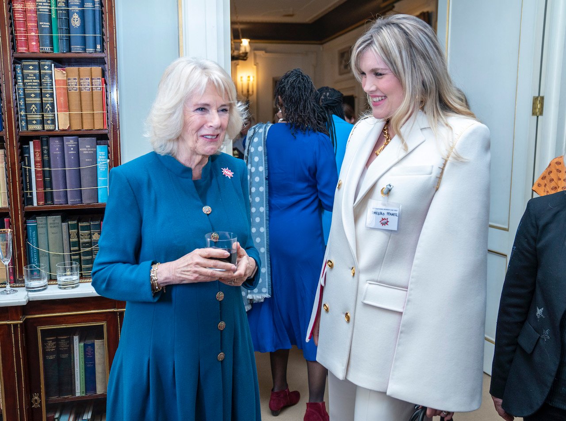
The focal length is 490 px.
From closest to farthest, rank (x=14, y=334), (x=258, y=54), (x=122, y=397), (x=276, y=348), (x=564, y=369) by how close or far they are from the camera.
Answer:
(x=564, y=369) < (x=122, y=397) < (x=14, y=334) < (x=276, y=348) < (x=258, y=54)

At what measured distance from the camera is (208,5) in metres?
2.38

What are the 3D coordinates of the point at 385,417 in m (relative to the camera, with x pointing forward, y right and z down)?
(1.34, 0.28, 0.57)

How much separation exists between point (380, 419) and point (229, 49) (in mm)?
1885

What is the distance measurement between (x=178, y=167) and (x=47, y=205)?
1269mm

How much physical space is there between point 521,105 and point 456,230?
208 cm

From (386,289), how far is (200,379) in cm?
60

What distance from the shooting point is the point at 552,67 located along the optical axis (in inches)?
108

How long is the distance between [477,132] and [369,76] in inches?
13.3

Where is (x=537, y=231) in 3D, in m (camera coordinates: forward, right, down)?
(1.28, 0.67, 0.06)

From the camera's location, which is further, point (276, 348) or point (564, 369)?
point (276, 348)

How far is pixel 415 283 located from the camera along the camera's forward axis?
1.27 m

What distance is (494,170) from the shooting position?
3.25 metres

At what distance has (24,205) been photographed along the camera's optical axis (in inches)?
93.4

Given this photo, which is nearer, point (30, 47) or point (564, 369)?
point (564, 369)

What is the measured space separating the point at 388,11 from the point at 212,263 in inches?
256

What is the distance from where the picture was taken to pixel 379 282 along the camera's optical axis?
1.34m

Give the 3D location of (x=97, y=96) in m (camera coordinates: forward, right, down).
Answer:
(2.39, -0.91, -0.56)

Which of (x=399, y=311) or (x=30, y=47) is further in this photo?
(x=30, y=47)

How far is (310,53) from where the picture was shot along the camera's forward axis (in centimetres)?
937

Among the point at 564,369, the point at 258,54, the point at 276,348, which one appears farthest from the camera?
the point at 258,54

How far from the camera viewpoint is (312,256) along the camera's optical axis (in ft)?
8.95

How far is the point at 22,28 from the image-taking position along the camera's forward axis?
7.51 ft
